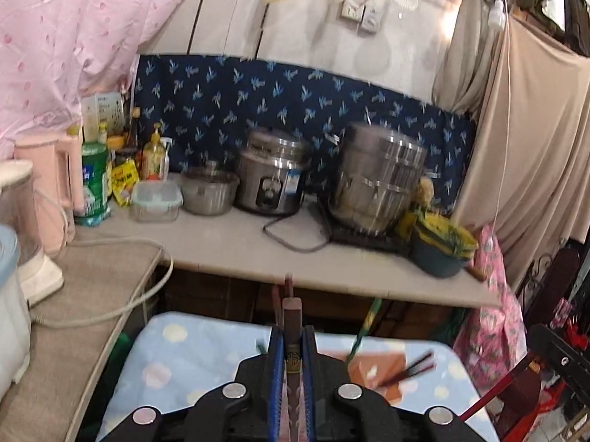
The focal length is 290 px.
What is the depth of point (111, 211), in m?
0.755
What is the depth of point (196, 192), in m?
0.817
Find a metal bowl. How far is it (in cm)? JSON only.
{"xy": [208, 190], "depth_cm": 81.8}
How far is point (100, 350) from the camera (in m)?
0.346
